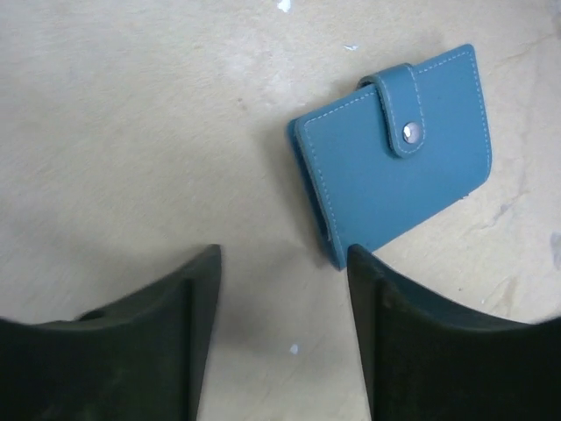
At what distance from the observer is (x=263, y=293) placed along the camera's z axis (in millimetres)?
165

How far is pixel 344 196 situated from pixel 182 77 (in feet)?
0.267

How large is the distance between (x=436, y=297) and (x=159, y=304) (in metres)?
0.069

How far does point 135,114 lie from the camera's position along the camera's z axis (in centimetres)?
12.9

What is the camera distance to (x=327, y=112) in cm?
13.9

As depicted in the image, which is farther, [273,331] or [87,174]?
[273,331]

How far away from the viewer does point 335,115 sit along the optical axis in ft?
0.460

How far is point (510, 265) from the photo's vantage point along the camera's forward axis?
0.795ft

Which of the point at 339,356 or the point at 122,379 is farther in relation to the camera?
the point at 339,356

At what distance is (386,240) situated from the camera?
0.548ft

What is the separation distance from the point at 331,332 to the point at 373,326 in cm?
8.9

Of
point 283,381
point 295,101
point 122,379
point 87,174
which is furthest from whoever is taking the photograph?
point 283,381

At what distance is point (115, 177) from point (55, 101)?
32 mm

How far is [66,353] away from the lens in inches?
1.88

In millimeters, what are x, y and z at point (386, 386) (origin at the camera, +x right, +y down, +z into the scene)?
(27, 46, 91)

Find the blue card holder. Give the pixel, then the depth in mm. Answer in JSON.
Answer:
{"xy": [394, 149], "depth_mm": 153}

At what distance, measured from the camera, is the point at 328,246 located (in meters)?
0.162

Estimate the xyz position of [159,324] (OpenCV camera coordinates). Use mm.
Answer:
(-28, 24, 76)
